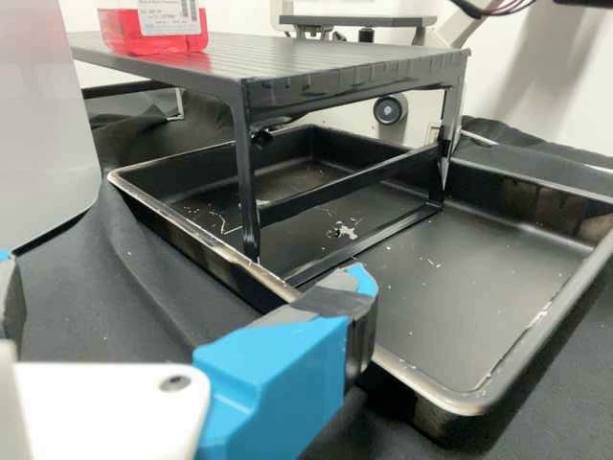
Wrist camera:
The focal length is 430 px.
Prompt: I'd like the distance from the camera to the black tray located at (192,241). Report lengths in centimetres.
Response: About 30.9 cm.

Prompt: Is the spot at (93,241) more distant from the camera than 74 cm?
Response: Nope.

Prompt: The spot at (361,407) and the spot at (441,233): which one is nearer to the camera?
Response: The spot at (361,407).

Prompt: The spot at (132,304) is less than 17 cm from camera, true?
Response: Nope.

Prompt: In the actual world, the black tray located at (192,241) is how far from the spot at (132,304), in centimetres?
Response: About 5.8 cm.

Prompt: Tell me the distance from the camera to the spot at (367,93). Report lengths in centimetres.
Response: About 28.7 cm.

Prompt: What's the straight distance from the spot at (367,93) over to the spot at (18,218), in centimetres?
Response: About 28.3 cm.

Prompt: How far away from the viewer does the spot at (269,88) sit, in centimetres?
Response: About 23.2 cm.

